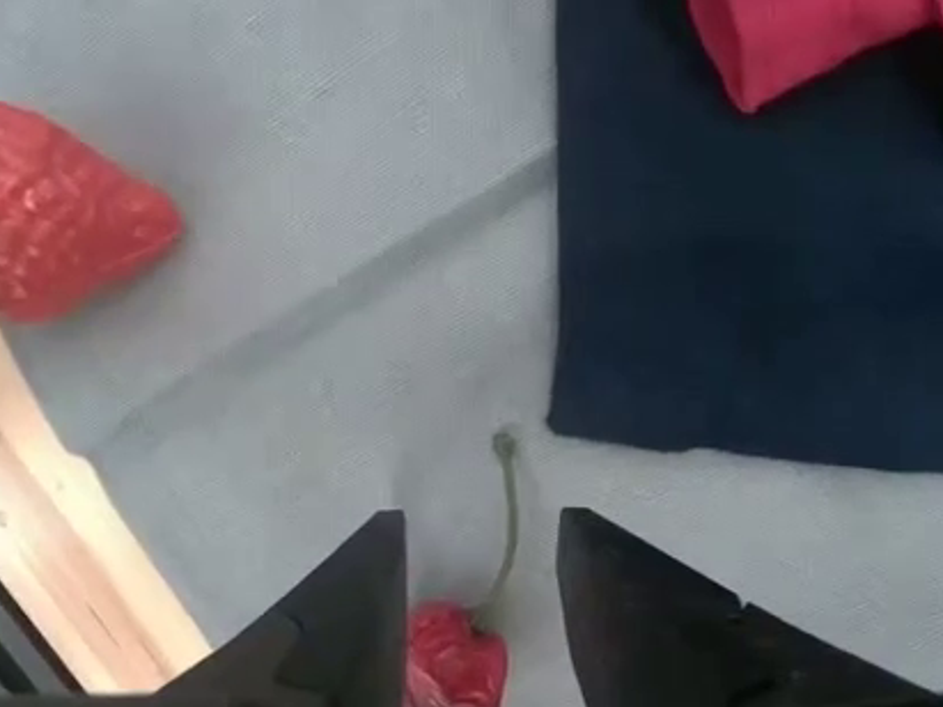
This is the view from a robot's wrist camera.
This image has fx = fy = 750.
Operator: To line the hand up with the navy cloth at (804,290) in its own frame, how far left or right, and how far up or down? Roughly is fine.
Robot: Right by 5 centimetres and up by 3 centimetres.
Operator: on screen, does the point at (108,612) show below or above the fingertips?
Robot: Below.
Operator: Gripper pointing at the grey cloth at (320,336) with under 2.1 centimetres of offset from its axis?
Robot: No.
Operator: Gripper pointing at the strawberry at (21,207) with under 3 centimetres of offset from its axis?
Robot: No.
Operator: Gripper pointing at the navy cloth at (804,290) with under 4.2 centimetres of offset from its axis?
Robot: No.
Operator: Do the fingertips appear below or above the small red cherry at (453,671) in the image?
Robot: Above.
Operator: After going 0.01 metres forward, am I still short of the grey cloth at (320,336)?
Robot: Yes.
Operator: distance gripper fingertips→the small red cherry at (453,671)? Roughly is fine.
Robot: Approximately 2 centimetres.
